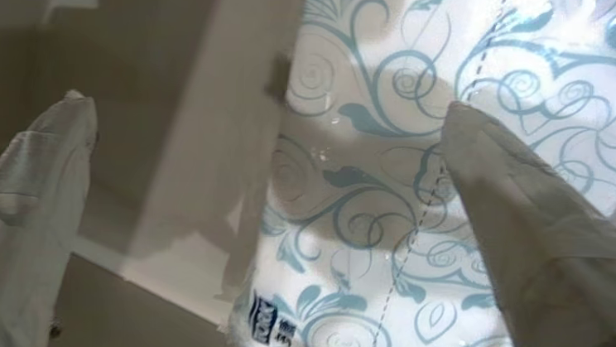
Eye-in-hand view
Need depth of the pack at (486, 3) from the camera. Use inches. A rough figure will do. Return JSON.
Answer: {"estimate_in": 6}
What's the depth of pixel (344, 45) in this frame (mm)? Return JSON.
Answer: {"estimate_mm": 151}
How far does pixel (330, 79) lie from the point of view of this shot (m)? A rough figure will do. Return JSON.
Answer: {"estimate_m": 0.16}
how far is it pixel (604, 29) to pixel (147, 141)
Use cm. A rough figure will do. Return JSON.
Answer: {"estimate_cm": 18}
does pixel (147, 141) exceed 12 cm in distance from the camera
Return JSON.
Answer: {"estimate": true}
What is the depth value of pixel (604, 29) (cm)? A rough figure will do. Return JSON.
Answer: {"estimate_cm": 15}
